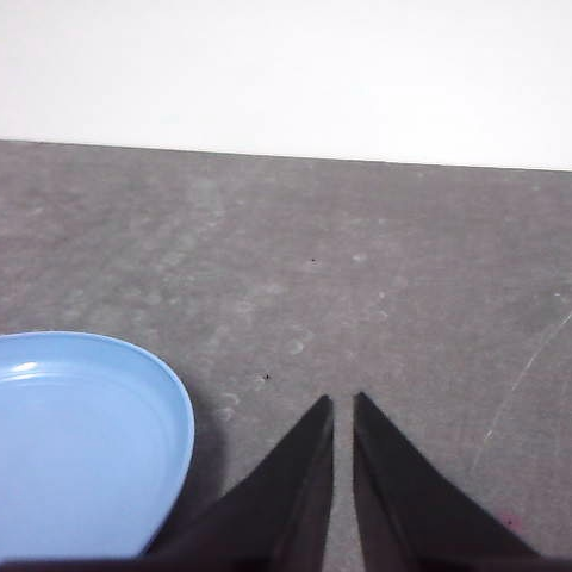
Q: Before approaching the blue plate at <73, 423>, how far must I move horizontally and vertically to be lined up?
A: Shift it 14.5cm to the left and 10.4cm down.
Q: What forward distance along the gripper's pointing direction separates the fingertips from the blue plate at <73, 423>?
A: 14.1cm in the pointing direction.
